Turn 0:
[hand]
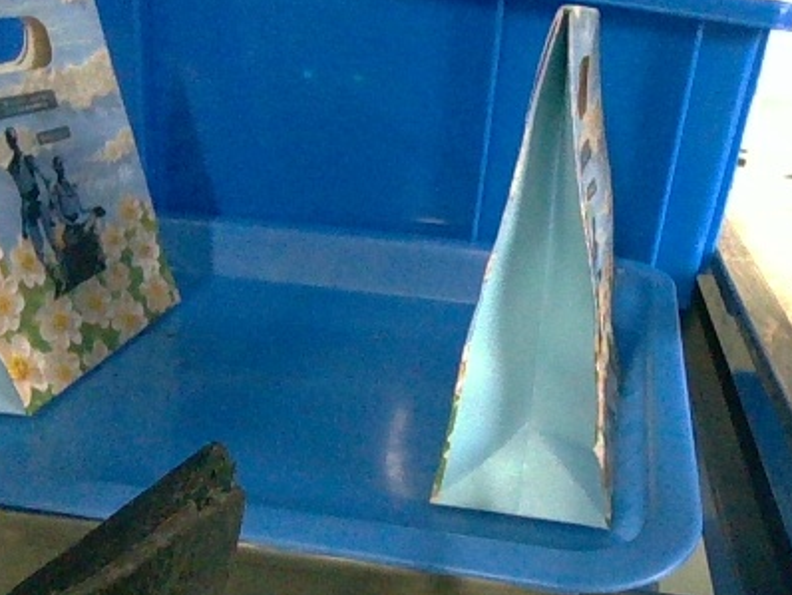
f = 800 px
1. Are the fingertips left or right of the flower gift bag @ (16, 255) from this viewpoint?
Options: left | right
right
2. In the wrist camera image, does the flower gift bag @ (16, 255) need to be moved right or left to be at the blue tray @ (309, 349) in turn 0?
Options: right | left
right
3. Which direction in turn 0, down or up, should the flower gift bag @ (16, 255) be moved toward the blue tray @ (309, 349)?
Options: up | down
down
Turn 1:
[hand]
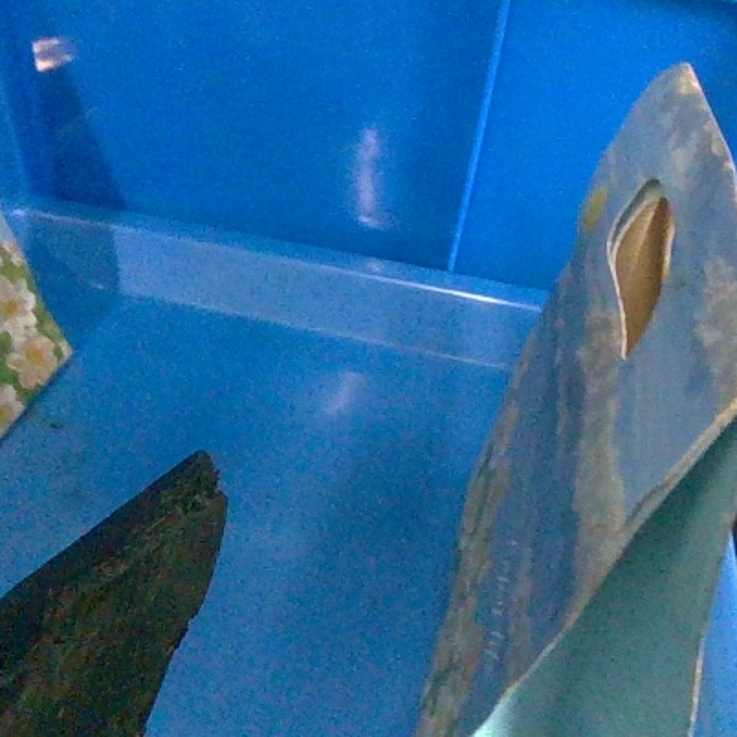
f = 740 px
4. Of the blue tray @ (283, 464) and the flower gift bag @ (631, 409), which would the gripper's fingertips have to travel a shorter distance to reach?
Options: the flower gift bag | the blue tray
the flower gift bag
